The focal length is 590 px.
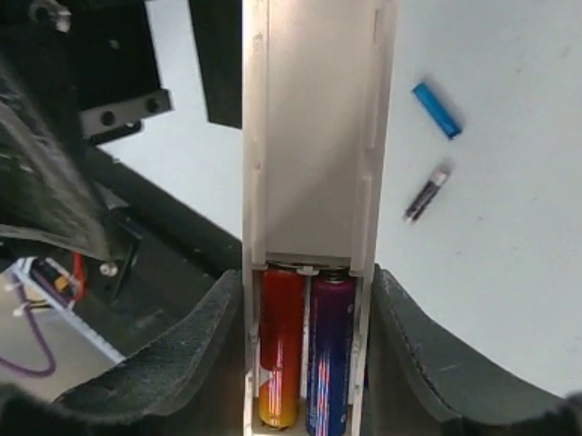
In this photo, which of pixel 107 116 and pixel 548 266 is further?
pixel 548 266

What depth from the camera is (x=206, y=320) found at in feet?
0.349

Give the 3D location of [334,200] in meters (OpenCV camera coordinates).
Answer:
(0.009, -0.004, 0.126)

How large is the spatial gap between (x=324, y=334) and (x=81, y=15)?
0.514 feet

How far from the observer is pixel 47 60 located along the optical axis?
0.649 ft

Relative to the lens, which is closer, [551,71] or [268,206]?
[268,206]

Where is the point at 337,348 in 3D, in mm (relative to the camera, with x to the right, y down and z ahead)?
(11, 29, 134)

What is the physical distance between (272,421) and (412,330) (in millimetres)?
58

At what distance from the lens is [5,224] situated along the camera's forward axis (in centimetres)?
16.9

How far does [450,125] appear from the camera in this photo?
0.381 meters

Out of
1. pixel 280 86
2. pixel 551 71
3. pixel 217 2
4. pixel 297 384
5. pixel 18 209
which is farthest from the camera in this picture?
pixel 551 71

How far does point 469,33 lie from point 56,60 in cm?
27.2

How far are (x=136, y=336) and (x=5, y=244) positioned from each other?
5.38 inches

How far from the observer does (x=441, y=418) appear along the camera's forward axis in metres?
0.064

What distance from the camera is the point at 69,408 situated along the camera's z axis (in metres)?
0.070

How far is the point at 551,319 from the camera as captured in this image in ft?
1.199

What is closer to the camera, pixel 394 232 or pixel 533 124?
pixel 533 124

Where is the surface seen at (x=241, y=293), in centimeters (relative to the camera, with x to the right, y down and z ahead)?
(-1.1, 1.6, 12.8)

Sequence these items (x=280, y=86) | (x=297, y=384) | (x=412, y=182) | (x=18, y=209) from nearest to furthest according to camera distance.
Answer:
(x=280, y=86)
(x=297, y=384)
(x=18, y=209)
(x=412, y=182)

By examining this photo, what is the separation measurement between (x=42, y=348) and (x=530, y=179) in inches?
19.55

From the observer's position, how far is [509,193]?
37.2 cm

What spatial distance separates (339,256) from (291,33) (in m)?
0.048

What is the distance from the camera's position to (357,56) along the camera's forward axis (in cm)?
11.5
